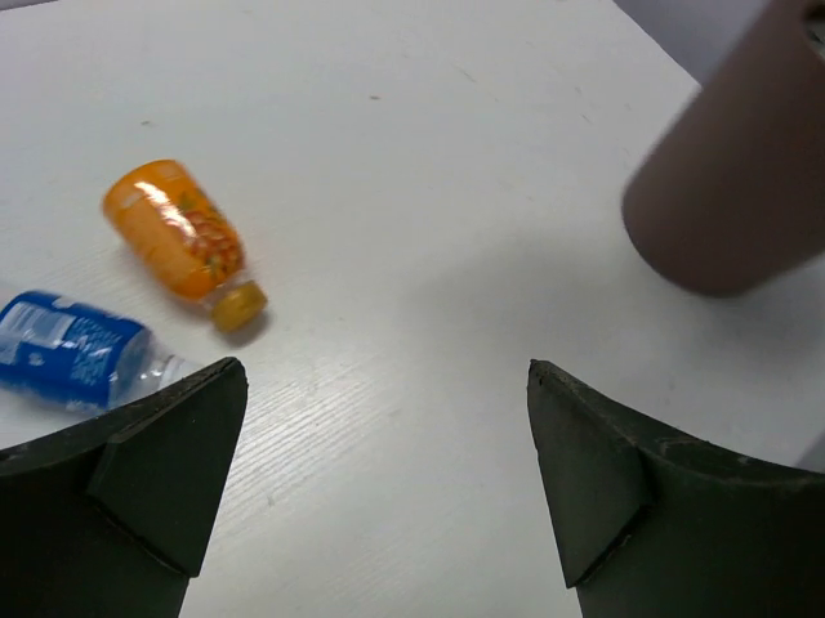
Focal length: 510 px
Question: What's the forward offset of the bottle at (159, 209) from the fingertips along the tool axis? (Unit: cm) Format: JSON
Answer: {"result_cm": 17.3}

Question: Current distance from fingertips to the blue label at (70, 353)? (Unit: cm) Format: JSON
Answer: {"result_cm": 22.6}

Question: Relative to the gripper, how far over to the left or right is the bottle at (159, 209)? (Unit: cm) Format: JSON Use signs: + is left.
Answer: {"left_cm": 15.2}

